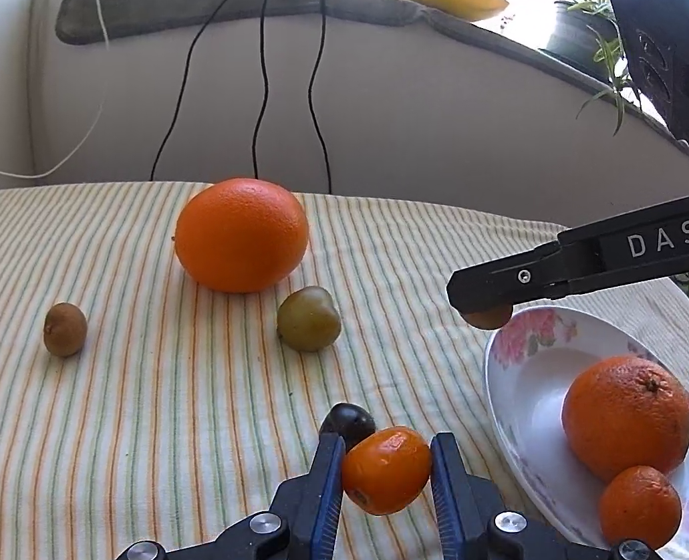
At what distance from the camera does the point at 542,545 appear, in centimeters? approximately 5.4 centimeters
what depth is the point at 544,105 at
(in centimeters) approximately 48.7 centimeters
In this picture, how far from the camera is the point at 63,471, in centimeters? approximately 12.6 centimeters
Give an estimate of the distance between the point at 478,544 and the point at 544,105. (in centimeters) approximately 57.6 centimeters
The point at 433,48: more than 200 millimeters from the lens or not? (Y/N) Y
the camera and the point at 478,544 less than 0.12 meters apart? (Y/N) Y
